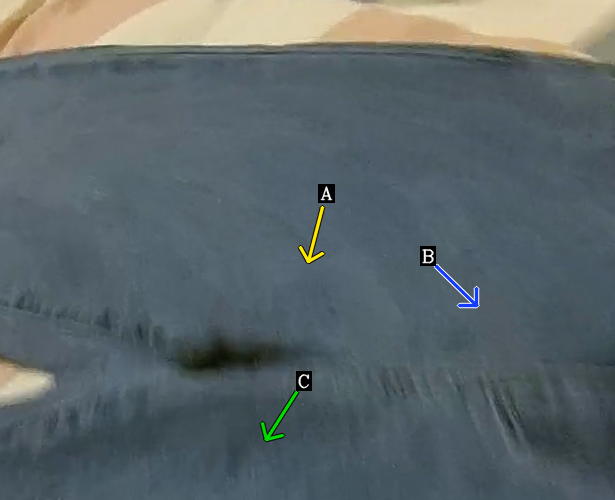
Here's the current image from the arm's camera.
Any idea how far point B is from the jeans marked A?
Approximately 8.1 centimetres

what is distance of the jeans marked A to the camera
Approximately 32.0 centimetres

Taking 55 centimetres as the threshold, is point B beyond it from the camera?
No

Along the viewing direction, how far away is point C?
Approximately 25.5 centimetres

